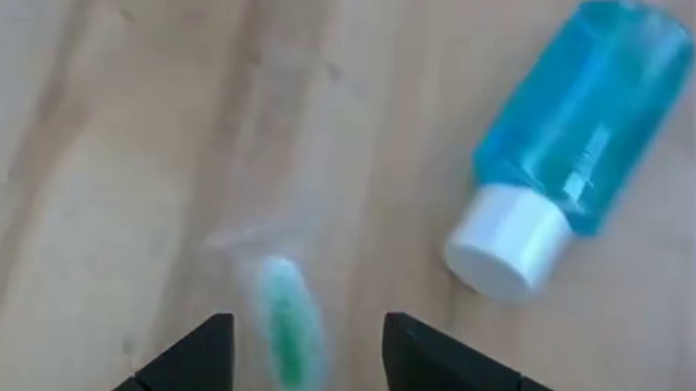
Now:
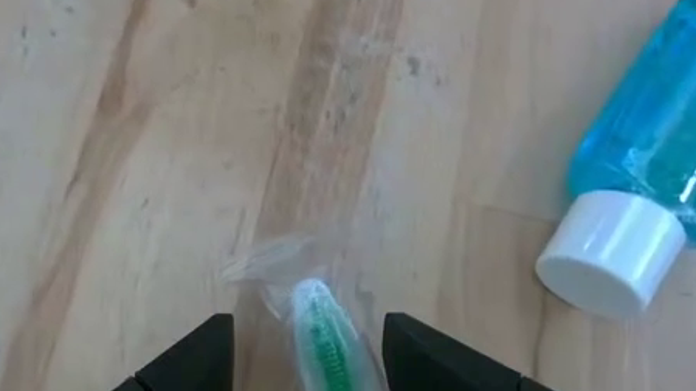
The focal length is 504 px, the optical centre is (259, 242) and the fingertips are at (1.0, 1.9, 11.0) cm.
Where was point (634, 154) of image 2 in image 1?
[528, 153]
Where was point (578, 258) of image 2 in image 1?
[479, 246]
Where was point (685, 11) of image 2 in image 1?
[580, 24]
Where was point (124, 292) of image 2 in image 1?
[59, 287]
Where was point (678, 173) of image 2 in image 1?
[565, 170]
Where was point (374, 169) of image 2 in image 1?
[296, 168]
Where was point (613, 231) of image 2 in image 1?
[506, 222]
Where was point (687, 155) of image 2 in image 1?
[574, 155]
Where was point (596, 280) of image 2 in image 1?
[492, 266]
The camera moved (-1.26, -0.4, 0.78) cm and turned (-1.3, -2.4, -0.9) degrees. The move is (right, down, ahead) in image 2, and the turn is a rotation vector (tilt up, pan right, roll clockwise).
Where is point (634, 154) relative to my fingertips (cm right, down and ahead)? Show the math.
In image 1: (528, 153)
Lens distortion: small
Without the rotation = (528, 153) rotated by (1.3, 2.4, 0.9) degrees = (558, 143)
Parallax in x = 558 - 634 = -76 px
Pixels from centre = 558 - 259 = 299 px
Depth = (focal length × move right - pixels from centre × move ahead) / parallax = (504 × (-1.26) - 299 × 0.78) / (-76) = (-635.04 - 233.22) / (-76) = -868.26 / (-76) = 11.4 cm
Right of the camera = (x - centre x) × depth / focal length = (634 - 259) × 11.4 / 504 = 8.5 cm
Down from the camera = (y - centre y) × depth / focal length = (154 - 242) × 11.4 / 504 = -2.0 cm
Offset = (right, down, depth) - fingertips = (8.5, -2.0, 11.4) - (1.0, 1.9, 11.0) = (7.5, -3.9, 0.4) cm
Between the fingers? no
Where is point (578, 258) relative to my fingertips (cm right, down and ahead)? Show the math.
In image 1: (479, 246)
Lens distortion: small
Without the rotation = (479, 246) rotated by (1.3, 2.4, 0.9) degrees = (505, 238)
Parallax in x = 505 - 578 = -73 px
Pixels from centre = 505 - 259 = 246 px
Depth = (focal length × move right - pixels from centre × move ahead) / parallax = (504 × (-1.26) - 246 × 0.78) / (-73) = (-635.04 - 191.88) / (-73) = -826.92 / (-73) = 11.3 cm
Right of the camera = (x - centre x) × depth / focal length = (578 - 259) × 11.3 / 504 = 7.2 cm
Down from the camera = (y - centre y) × depth / focal length = (258 - 242) × 11.3 / 504 = 0.4 cm
Offset = (right, down, depth) - fingertips = (7.2, 0.4, 11.3) - (1.0, 1.9, 11.0) = (6.2, -1.5, 0.3) cm
Between the fingers? no
